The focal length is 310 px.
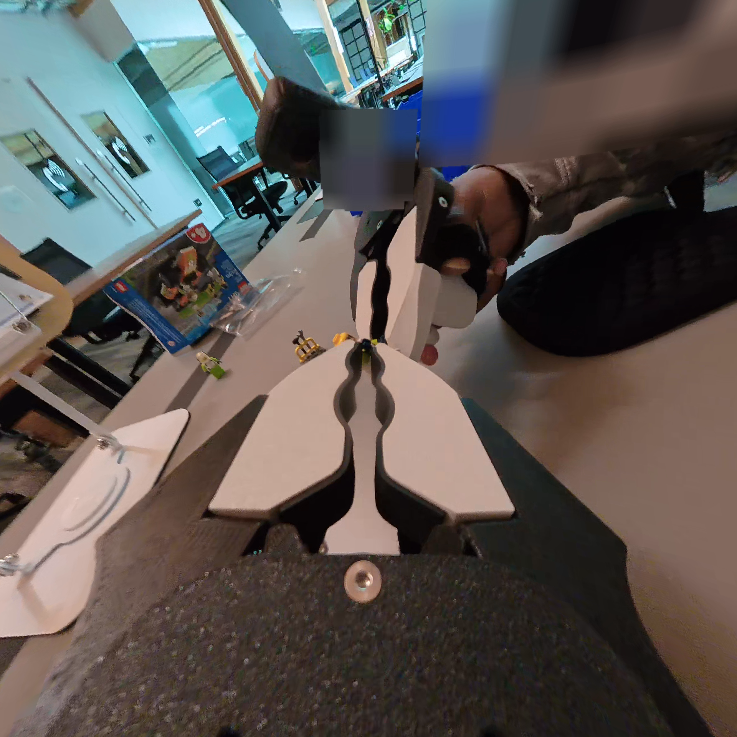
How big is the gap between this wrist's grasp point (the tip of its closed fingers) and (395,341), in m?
0.02

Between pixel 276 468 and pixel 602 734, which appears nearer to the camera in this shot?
pixel 602 734

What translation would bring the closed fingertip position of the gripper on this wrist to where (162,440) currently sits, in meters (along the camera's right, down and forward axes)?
(-0.249, 0.096, 0.233)

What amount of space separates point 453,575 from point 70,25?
7.17 meters

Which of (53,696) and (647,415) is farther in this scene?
(647,415)

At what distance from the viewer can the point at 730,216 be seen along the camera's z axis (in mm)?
243

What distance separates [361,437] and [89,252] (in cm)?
542.7

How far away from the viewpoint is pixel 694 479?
160 millimetres

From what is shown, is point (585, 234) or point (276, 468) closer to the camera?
point (276, 468)

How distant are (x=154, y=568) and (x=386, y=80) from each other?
6.21 meters

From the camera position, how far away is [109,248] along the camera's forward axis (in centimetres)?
417.2

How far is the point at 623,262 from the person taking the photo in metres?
0.26

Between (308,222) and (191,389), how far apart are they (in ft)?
2.08

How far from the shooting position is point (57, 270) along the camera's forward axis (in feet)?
6.93

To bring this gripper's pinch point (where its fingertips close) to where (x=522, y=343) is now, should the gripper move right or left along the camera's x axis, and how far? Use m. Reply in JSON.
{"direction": "right", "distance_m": 0.133}

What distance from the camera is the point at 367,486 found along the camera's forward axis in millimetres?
231

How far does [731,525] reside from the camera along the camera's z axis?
0.14 metres

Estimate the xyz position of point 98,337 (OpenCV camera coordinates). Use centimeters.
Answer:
(-182.2, -20.6, 209.0)

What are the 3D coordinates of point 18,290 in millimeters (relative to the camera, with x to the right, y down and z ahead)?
(-348, -78, 308)

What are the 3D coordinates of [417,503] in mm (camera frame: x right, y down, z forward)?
(10, 29, 66)

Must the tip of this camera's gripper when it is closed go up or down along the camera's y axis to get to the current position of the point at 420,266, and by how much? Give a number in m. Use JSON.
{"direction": "up", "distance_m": 0.041}

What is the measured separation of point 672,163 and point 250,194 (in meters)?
3.79

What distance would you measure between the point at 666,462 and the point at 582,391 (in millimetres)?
60

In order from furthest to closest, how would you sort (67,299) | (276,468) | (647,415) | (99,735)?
(67,299) > (647,415) > (276,468) > (99,735)

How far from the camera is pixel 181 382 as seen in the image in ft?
1.56

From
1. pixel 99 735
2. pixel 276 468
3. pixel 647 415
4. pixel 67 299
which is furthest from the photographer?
pixel 67 299

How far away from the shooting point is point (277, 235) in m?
0.91
